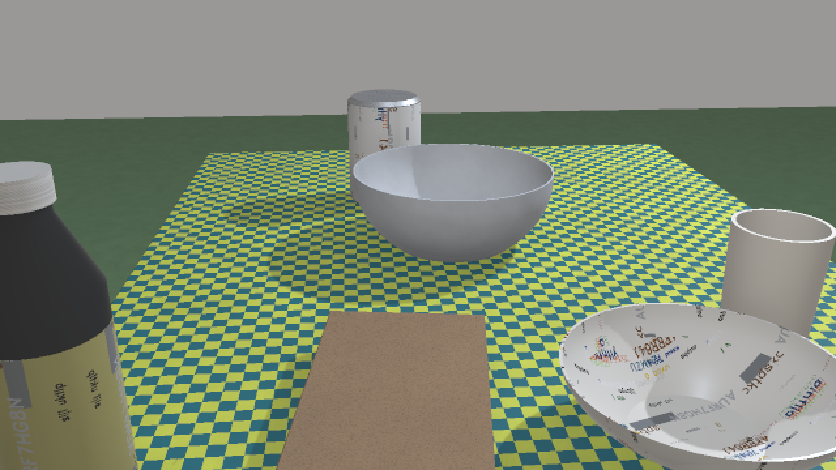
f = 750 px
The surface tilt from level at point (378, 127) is 90°.
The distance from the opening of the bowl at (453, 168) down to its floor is 6.3 cm.
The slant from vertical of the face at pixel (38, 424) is 0°.
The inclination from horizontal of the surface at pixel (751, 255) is 88°.
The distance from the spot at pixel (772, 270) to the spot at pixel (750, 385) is 7.0 cm.
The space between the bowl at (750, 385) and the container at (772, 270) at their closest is 1.3 cm.
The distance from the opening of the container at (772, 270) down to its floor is 8.9 cm.
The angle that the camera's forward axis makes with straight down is 68°.
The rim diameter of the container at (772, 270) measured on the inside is 5.5 cm.
